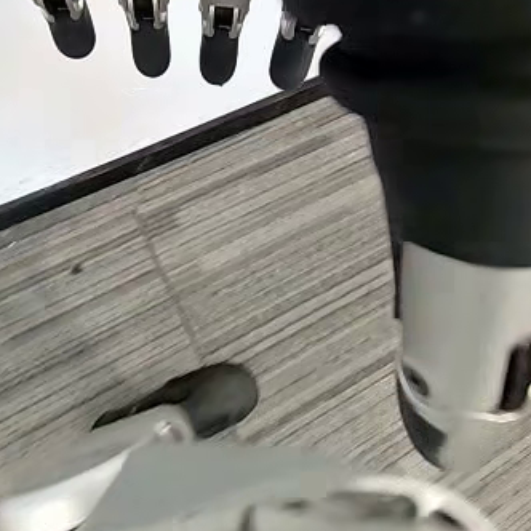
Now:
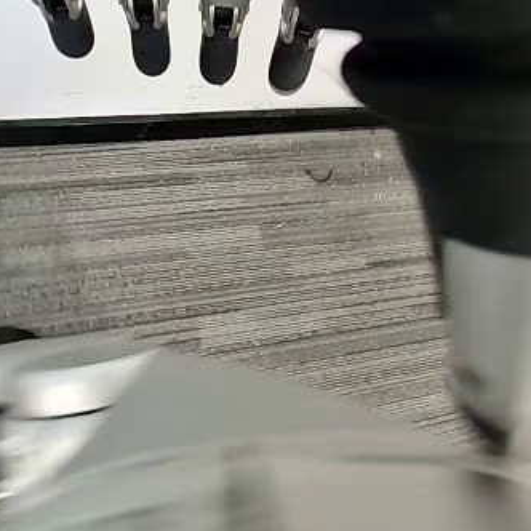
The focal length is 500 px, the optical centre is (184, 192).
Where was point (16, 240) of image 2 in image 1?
[205, 246]
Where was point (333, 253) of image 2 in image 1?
hidden
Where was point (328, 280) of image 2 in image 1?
hidden
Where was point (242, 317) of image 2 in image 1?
hidden
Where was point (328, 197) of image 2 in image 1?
hidden
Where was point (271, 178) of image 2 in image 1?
hidden
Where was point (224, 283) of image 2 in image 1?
hidden
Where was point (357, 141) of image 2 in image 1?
hidden
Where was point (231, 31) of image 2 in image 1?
on the gripper
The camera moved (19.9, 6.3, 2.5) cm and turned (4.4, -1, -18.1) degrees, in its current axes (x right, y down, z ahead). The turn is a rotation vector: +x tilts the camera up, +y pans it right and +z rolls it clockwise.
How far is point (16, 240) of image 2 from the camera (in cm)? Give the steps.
Same point in image 1: (205, 246)
Lens distortion: small
Corrected for the turn = (205, 246) rotated by (-4.4, 1, 18.1) degrees = (190, 290)
Shift in x = 190 − 16 = 174 px
Pixels from centre = 190 − 184 = 6 px
Depth = (focal length × move right − pixels from centre × move ahead) / shift = (500 × 19.9 − 6 × 2.5) / 174 = (9950 − 15) / 174 = 9935 / 174 = 57.1 cm
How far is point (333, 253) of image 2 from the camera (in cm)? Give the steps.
Same point in image 1: hidden, so can't triangulate
Depth ≈ 67.4 cm
